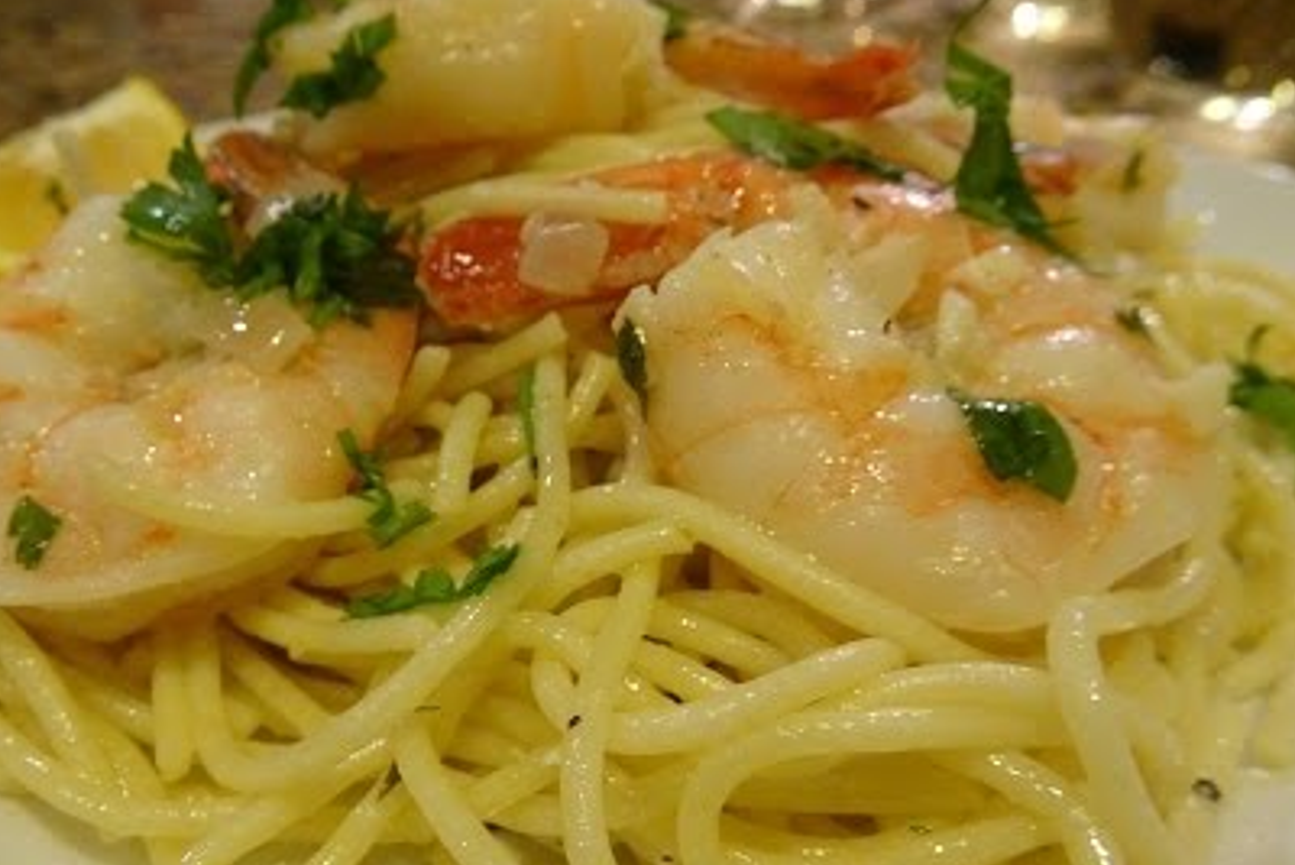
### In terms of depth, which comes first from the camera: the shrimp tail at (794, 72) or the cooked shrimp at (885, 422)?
The cooked shrimp.

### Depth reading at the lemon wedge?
29.6 cm.

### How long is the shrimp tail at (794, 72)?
2.7 cm.

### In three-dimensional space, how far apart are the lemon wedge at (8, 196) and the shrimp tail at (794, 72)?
9.8 cm.

